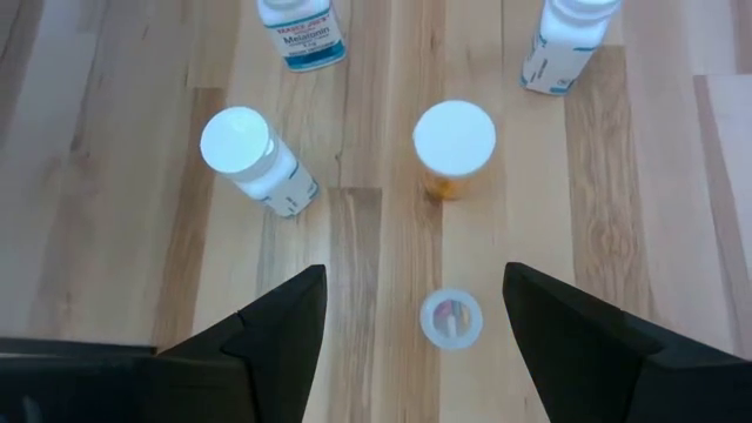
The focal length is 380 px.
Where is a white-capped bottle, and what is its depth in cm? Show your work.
Location: (301, 24)
Edges: (271, 39), (337, 19)
Apparent size = sqrt((337 - 271)**2 + (39 - 19)**2) = 69 px
Actual size ~ 4.8 cm
Depth = focal length * actual size / apparent size = 380 * 4.8 / 69 = 26.4 cm
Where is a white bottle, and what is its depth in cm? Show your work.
Location: (247, 153)
Edges: (236, 185), (280, 141)
Apparent size = sqrt((280 - 236)**2 + (185 - 141)**2) = 62 px
Actual size ~ 3.5 cm
Depth = focal length * actual size / apparent size = 380 * 3.5 / 62 = 21.5 cm
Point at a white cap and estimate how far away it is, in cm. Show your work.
Location: (455, 129)
Edges: (426, 166), (482, 111)
Apparent size = sqrt((482 - 426)**2 + (166 - 111)**2) = 78 px
Actual size ~ 4.5 cm
Depth = focal length * actual size / apparent size = 380 * 4.5 / 78 = 21.9 cm
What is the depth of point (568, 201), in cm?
26.3
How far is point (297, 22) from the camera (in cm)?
25.5
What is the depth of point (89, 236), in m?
0.30
